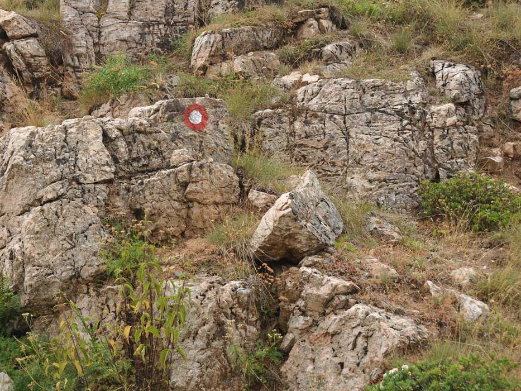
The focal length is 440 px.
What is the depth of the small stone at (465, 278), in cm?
496.1
